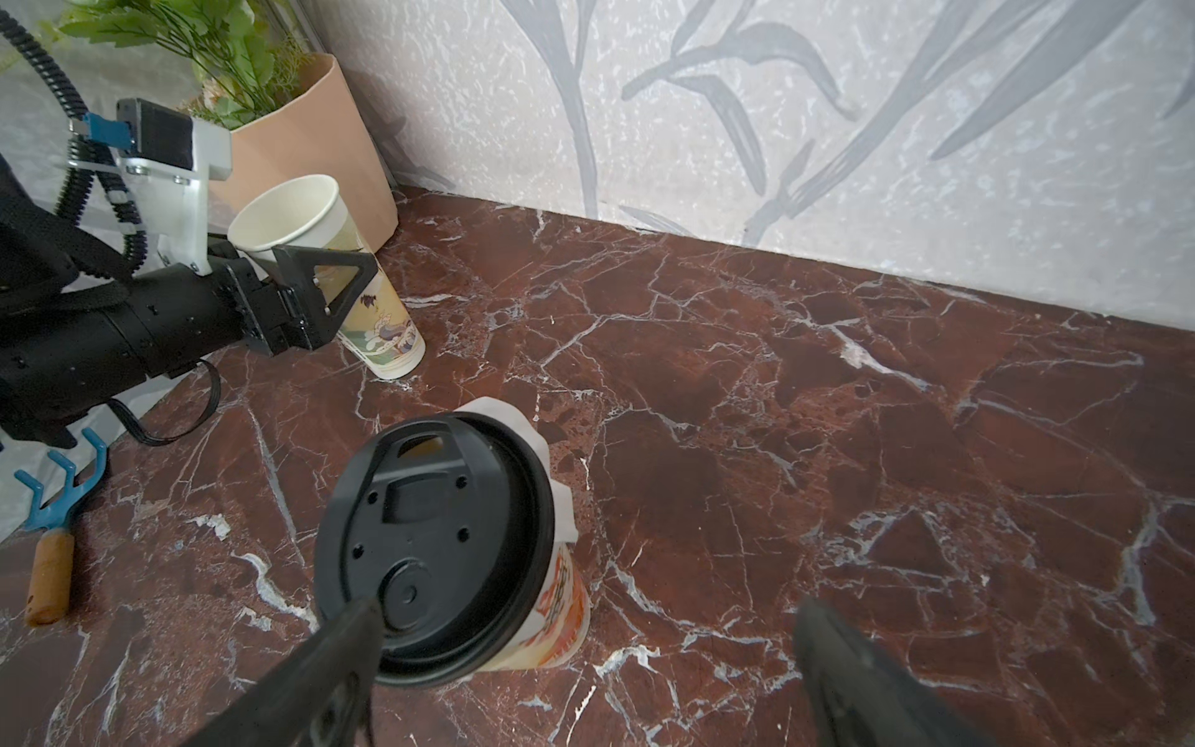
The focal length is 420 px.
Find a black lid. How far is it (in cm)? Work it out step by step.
Position in the image: (437, 522)
Opposite edges: (358, 452), (513, 633)
Apparent size = √((513 - 358)² + (633 - 452)²) = 238 px
Actual size ≈ 8.2 cm
Depth = focal length · actual size / apparent size = 420 · 8.2 / 238 = 14.5 cm
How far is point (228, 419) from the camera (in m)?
0.455
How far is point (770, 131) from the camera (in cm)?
39.0
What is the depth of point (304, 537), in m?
0.359
